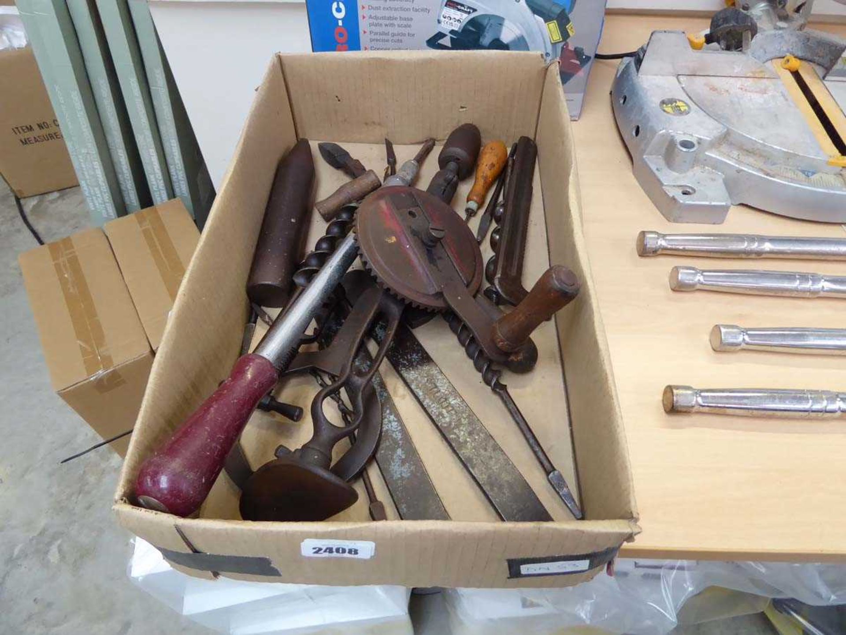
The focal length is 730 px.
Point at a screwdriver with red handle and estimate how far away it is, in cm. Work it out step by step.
Location: (232, 403)
Endpoints: (153, 507), (354, 238)
Size in pixels = sqrt((354 - 153)**2 + (507 - 238)**2) = 336 px
Real size ~ 20.2 cm
Distance from the camera = focal length * real size / size in pixels = 730 * 20.2 / 336 = 43.9 cm
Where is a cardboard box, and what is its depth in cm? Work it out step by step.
Location: (541, 394)
Endpoints: (385, 56), (410, 585)
Size in pixels = sqrt((410 - 385)**2 + (585 - 56)**2) = 530 px
Real size ~ 37.3 cm
Distance from the camera = focal length * real size / size in pixels = 730 * 37.3 / 530 = 51.4 cm
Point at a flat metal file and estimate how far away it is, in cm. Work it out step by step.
Location: (463, 430)
Endpoints: (378, 327), (532, 520)
Size in pixels = sqrt((532 - 378)**2 + (520 - 327)**2) = 247 px
Real size ~ 17.3 cm
Distance from the camera = focal length * real size / size in pixels = 730 * 17.3 / 247 = 51.1 cm
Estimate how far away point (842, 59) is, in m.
0.656
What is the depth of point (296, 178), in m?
0.635
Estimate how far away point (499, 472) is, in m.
0.491
